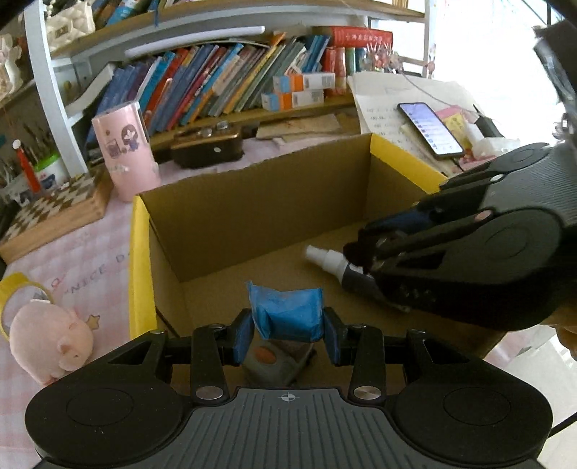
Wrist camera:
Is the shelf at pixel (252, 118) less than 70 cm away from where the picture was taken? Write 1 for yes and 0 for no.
1
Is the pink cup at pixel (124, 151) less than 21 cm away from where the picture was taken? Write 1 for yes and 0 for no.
0
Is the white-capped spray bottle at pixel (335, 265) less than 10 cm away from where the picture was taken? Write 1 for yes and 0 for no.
0
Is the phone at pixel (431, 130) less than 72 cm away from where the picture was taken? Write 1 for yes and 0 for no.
1
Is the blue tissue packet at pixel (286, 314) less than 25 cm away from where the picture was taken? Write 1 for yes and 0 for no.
1
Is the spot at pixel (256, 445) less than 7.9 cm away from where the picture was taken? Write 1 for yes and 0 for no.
1
